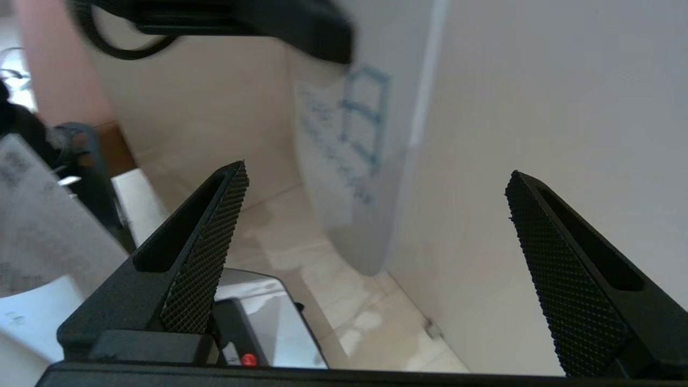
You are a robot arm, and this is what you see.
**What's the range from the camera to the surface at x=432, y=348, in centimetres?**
84.6

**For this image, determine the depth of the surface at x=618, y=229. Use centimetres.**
33.0

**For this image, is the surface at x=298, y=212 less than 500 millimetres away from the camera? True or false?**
false

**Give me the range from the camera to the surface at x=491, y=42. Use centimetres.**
34.9

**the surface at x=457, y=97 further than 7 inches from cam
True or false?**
true

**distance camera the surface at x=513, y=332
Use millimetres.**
579

